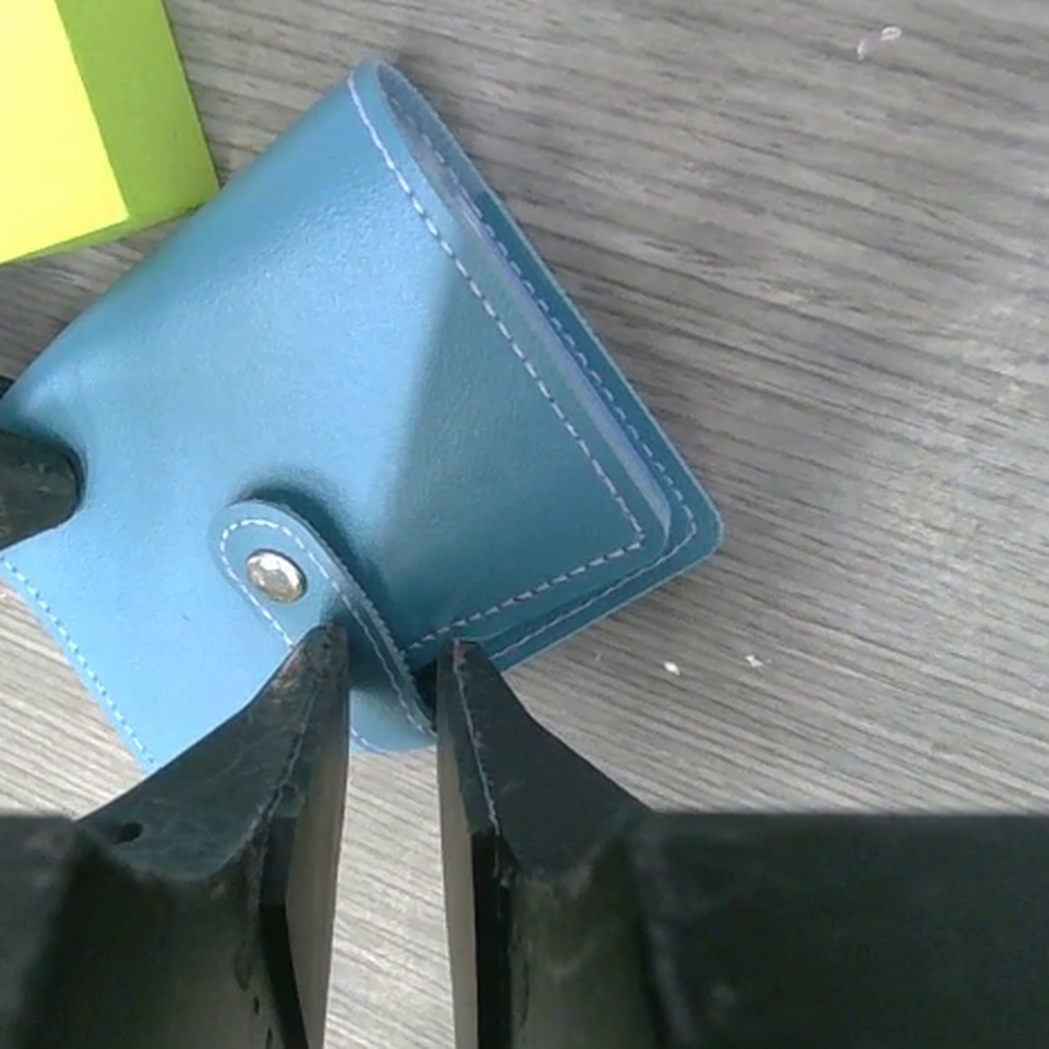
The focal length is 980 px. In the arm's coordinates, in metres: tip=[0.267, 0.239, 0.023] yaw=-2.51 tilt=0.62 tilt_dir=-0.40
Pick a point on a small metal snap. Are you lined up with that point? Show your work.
Small metal snap: pixel (275, 575)
Going straight down, the gripper lands at: (390, 653)
Offset right in the picture ≈ -0.014 m
Offset up in the picture ≈ 0.015 m
Picture right, in the arm's axes = (cos(yaw), sin(yaw)) = (cos(-2.51), sin(-2.51)) = (-0.807, -0.590)
Picture up, in the arm's axes = (-sin(yaw), cos(yaw)) = (0.590, -0.807)
Move = offset right × picture right + offset up × picture up = -0.014 × (-0.807, -0.590) + 0.015 × (0.590, -0.807) = (0.020, -0.004) m
New position = tip + move = (0.267, 0.239) + (0.020, -0.004) = (0.287, 0.235) m
Length of the move = √(0.020² + (-0.004)²) = 0.02040 m
Lined up (within 0.02 m)? 0.02040 ≥ 0.02, so no
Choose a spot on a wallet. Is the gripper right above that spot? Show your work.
Wallet: pixel (336, 399)
Going straight down, the gripper lands at: (390, 653)
Offset right in the picture ≈ -0.004 m
Offset up in the picture ≈ 0.040 m
Picture right, in the arm's axes = (cos(yaw), sin(yaw)) = (cos(-2.51), sin(-2.51)) = (-0.807, -0.590)
Picture up, in the arm's axes = (-sin(yaw), cos(yaw)) = (0.590, -0.807)
Move = offset right × picture right + offset up × picture up = -0.004 × (-0.807, -0.590) + 0.040 × (0.590, -0.807) = (0.027, -0.030) m
New position = tip + move = (0.267, 0.239) + (0.027, -0.030) = (0.294, 0.209) m
Length of the move = √(0.027² + (-0.030)²) = 0.040 m
Lined up (within 0.02 m)? 0.040 ≥ 0.02, so no
